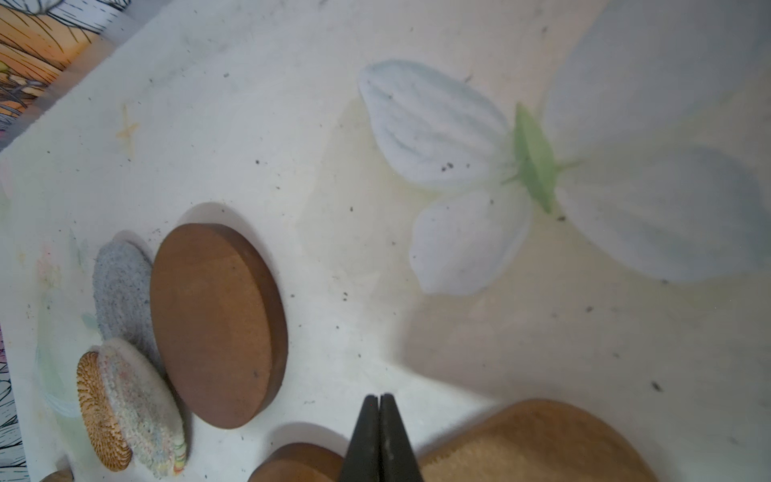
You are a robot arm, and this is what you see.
Am I to the right of the plain brown disc at column 217, row 325, meaning I should slide left? Answer in JSON.
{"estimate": true}
Am I to the right of the paw coaster at column 539, row 442, meaning I should slide left? Answer in JSON.
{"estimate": false}
